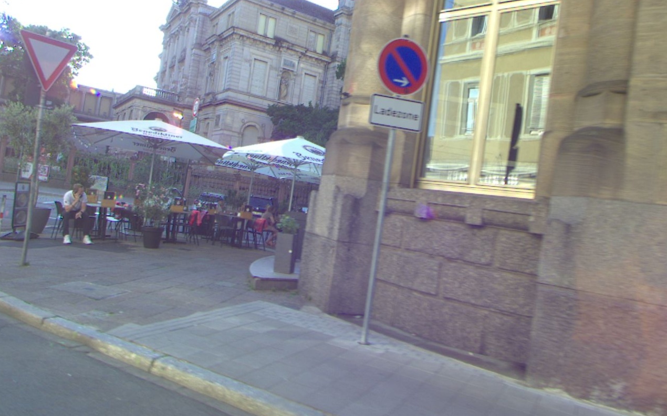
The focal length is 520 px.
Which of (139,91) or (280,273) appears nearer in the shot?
(280,273)

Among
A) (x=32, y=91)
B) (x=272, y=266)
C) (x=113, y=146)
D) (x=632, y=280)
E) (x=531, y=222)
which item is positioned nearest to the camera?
(x=632, y=280)

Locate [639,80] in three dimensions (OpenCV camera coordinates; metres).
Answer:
(2.78, -1.12, 4.73)

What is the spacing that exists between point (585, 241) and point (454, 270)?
5.22 feet

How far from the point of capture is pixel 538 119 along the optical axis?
45.9ft

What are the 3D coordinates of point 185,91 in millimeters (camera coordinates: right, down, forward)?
(-13400, -10213, 46413)

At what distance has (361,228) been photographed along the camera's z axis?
6829 millimetres

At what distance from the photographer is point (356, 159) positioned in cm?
692

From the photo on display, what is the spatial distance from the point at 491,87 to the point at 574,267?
2.51m

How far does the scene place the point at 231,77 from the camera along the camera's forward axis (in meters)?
40.3

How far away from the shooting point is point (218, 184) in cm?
4026

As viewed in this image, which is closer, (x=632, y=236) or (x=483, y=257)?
(x=632, y=236)

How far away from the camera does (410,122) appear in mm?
5500

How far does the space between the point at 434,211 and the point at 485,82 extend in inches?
69.0

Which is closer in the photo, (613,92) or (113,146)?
(613,92)

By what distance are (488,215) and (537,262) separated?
69 cm

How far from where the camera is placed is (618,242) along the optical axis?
4.72 metres

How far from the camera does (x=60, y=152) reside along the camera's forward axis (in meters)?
11.6

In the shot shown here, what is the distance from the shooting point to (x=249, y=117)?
136 feet

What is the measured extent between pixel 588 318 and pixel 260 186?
3843 cm

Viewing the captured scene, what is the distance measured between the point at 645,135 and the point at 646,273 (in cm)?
118

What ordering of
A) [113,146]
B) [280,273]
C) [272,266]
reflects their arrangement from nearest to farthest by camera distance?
[280,273] < [272,266] < [113,146]

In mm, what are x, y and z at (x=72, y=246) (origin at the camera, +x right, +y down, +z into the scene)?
(-5201, 727, 10256)
